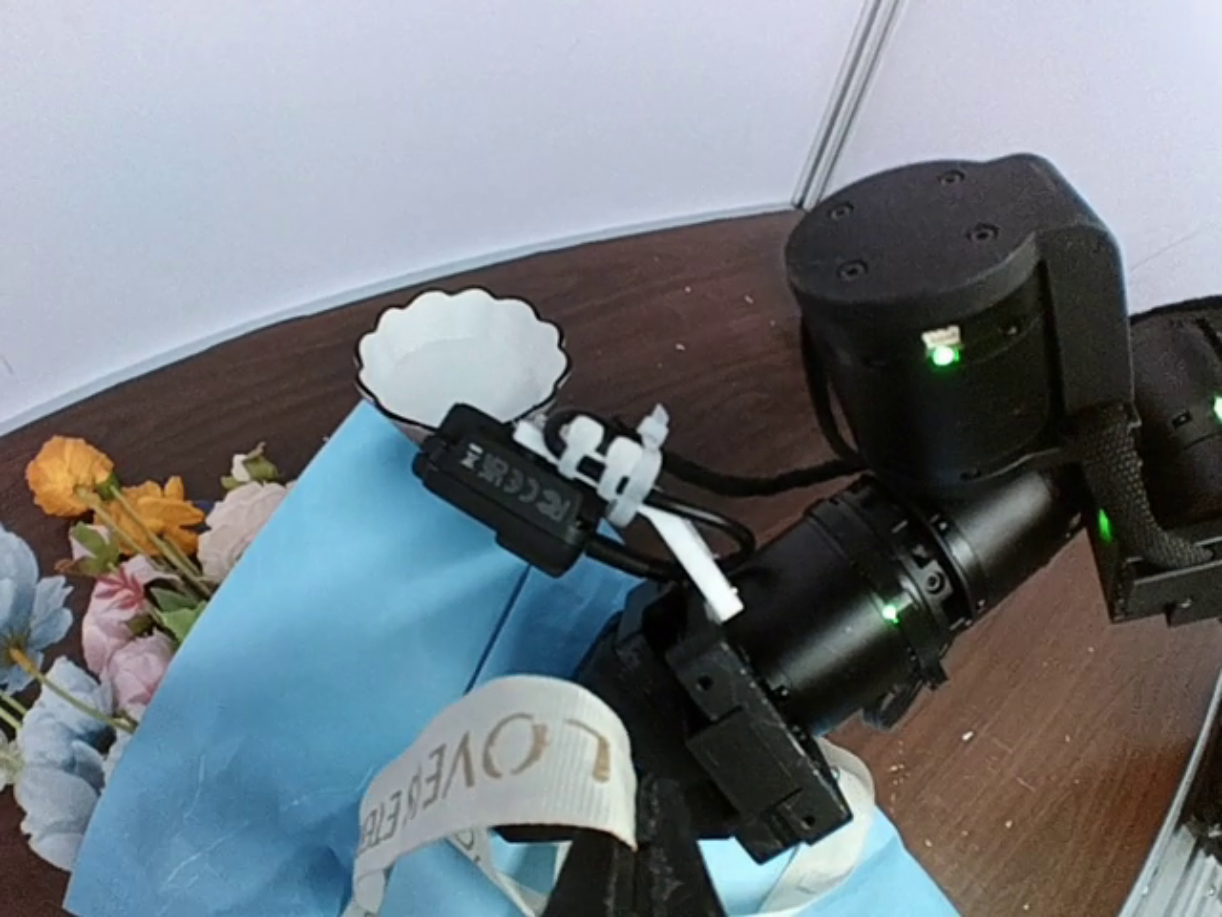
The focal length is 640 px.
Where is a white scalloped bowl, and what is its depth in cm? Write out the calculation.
Location: (463, 354)
Edges: (359, 365), (564, 349)
Apparent size = sqrt((564 - 359)^2 + (365 - 349)^2) = 206 px
Physical size: about 13.7 cm
Distance from the camera = focal length * physical size / apparent size = 640 * 13.7 / 206 = 42.6 cm
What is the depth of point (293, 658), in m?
0.19
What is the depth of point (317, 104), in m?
0.38
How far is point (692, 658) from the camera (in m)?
0.14
